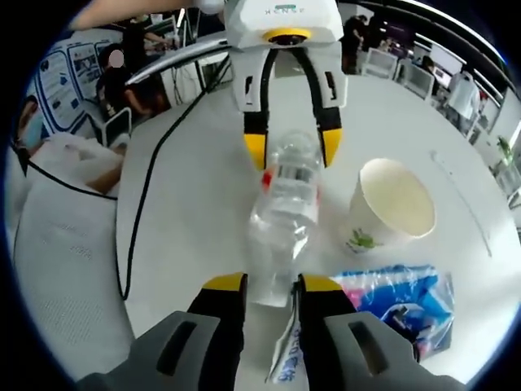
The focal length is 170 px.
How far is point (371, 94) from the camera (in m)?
0.393
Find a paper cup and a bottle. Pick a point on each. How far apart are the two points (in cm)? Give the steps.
Paper cup: pixel (400, 215), depth ≈ 11.6 cm
Bottle: pixel (285, 213), depth ≈ 12.4 cm
Gap in the image plane ≈ 10.1 cm
Depth gap = 12.4 - 11.6 = 0.8 cm
Total distance = sqrt(gap in the image plane^2 + depth gap^2) = sqrt(10.1^2 + 0.8^2) = 10.1 cm
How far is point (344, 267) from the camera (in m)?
0.146
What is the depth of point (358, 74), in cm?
193.8
